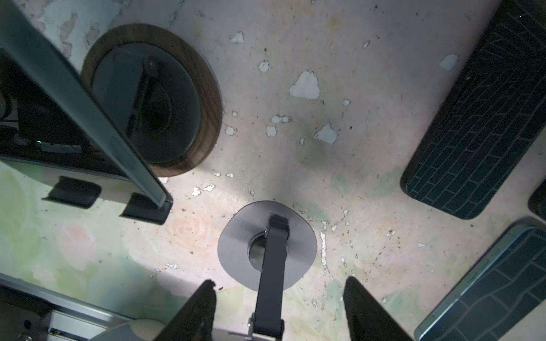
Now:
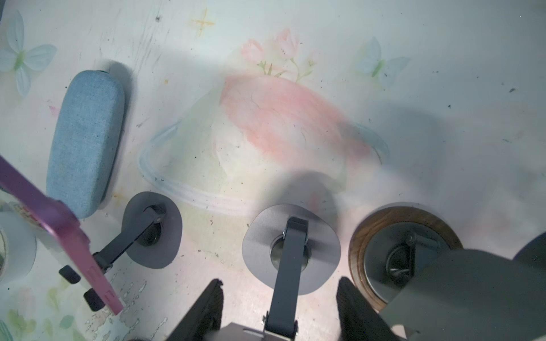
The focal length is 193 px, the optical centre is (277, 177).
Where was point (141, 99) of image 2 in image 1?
out of view
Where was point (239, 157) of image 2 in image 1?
out of view
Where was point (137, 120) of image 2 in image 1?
out of view
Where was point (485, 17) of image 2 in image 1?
out of view
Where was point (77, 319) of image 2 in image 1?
out of view
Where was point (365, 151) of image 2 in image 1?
out of view
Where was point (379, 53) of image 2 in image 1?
out of view
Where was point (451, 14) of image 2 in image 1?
out of view
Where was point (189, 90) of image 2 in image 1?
out of view
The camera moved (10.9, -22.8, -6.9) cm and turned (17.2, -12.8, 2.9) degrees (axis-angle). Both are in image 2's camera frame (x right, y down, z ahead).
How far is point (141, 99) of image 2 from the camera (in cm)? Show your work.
Match in image 1: out of view, so can't triangulate
Depth by eye ≈ 23.3 cm
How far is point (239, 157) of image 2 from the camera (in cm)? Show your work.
Match in image 1: out of view, so can't triangulate
Depth by eye ≈ 20.9 cm
